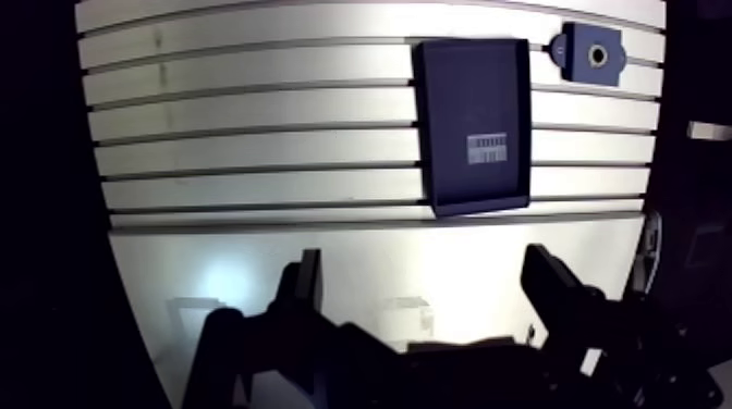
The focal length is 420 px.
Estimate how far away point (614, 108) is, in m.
0.473
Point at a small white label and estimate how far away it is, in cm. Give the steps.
Location: (487, 148)
Opposite edges: (486, 133), (487, 162)
Apparent span = √((487 − 486)² + (162 − 133)²) = 29 px
Actual span ≈ 3.5 cm
Distance = focal length × actual span ÷ apparent span = 420 × 3.5 ÷ 29 = 50.7 cm
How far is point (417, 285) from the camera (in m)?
0.567
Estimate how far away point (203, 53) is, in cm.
45.2
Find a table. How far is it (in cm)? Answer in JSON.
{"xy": [273, 141], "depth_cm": 49.1}
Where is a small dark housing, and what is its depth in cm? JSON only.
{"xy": [588, 56], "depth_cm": 42.4}
